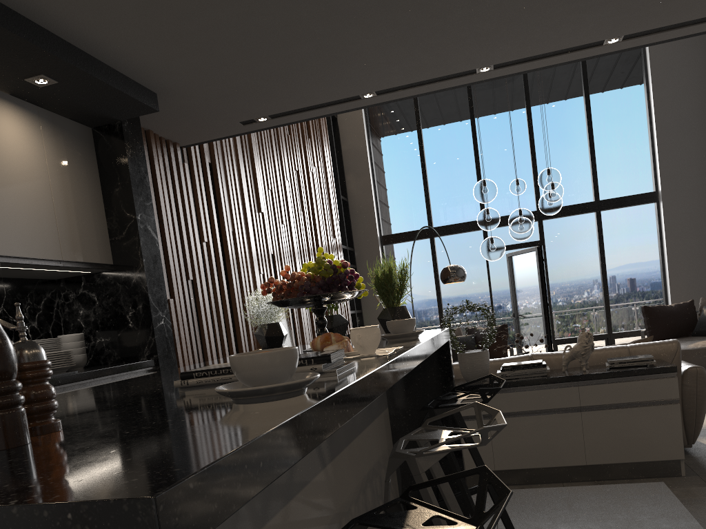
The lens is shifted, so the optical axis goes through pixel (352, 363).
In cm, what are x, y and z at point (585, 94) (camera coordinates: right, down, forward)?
(352, -407, 913)

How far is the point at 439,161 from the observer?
9.85 meters

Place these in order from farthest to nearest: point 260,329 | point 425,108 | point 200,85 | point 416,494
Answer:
point 425,108
point 200,85
point 260,329
point 416,494

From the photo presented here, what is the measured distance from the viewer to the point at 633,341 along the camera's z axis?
4.37m

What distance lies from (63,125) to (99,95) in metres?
0.36

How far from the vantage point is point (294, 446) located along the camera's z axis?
666 mm

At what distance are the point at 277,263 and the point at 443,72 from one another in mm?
2821

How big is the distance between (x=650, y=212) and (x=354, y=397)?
969 centimetres

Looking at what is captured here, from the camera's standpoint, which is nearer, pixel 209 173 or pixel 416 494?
pixel 416 494

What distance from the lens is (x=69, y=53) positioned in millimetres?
2731

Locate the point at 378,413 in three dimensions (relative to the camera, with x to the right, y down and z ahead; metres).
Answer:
(0.10, 0.21, 2.43)

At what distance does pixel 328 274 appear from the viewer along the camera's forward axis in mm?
2126

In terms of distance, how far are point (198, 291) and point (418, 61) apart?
2.15 metres

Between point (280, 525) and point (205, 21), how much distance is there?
2385 millimetres

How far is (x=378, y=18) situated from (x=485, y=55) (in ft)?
2.91

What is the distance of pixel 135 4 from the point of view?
2497 millimetres

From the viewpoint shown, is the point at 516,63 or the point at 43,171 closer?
the point at 43,171

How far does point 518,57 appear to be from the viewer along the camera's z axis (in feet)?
11.8

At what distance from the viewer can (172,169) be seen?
14.0 ft

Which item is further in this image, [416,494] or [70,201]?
[70,201]

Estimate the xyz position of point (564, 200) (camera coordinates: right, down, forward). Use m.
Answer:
(3.31, -2.54, 9.46)

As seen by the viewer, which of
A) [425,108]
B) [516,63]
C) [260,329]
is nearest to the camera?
[260,329]

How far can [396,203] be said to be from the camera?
33.1 ft
